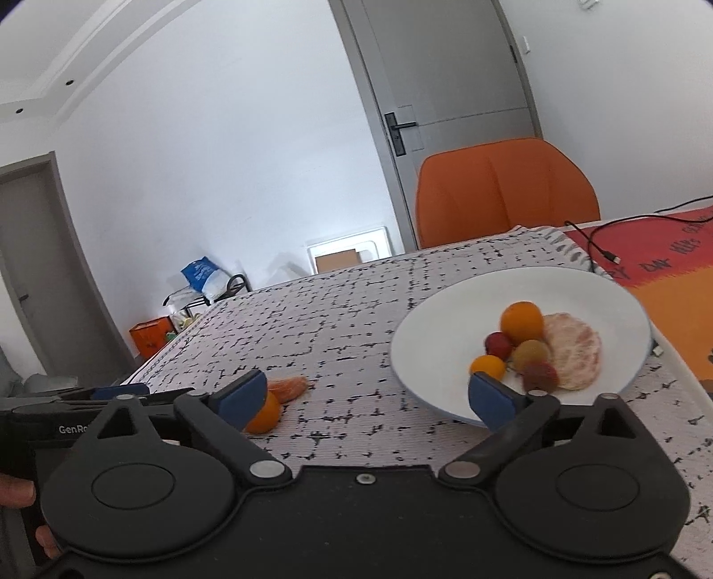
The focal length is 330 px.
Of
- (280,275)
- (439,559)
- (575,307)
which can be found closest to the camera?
(439,559)

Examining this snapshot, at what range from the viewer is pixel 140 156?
1741 millimetres

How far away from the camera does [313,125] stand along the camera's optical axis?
5.201 ft

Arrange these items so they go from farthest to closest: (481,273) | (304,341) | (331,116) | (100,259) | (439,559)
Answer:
(100,259) → (331,116) → (481,273) → (304,341) → (439,559)

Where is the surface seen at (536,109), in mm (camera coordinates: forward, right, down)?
(1357, 874, -950)

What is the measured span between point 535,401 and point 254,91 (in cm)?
197.4

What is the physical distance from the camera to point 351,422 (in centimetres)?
24.1

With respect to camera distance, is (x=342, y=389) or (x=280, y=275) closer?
(x=342, y=389)

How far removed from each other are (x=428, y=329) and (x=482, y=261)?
0.664ft

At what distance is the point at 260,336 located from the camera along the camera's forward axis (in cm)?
42.7

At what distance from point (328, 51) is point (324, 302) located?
5.201 ft

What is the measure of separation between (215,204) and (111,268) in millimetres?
1257

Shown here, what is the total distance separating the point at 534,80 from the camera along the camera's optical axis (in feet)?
4.053

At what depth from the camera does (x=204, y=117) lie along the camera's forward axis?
1.613 meters

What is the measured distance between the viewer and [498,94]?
137.6 cm

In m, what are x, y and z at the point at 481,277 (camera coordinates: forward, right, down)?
(0.319, 0.115, -0.017)

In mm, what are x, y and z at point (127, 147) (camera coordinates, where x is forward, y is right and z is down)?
(1718, -1683, -1031)

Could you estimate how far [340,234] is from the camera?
182.2 cm

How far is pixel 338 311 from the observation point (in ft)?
1.401

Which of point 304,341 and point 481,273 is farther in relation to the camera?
point 481,273

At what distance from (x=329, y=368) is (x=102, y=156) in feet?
8.749

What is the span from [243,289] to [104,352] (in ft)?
4.816

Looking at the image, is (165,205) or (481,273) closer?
(481,273)
